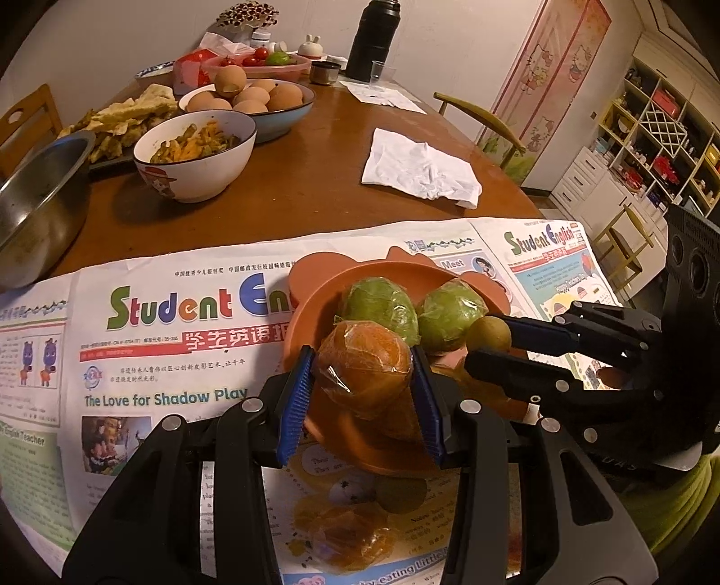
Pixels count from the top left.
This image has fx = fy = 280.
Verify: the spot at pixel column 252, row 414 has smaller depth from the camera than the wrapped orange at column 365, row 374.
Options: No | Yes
Yes
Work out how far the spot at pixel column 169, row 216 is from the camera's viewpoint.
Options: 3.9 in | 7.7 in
7.7 in
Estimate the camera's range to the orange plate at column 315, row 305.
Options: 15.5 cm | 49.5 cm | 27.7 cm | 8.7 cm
15.5 cm
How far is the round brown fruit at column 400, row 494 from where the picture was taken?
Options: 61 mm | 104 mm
104 mm
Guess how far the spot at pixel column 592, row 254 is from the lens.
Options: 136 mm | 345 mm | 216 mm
345 mm
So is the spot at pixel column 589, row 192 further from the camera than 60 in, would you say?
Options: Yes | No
Yes
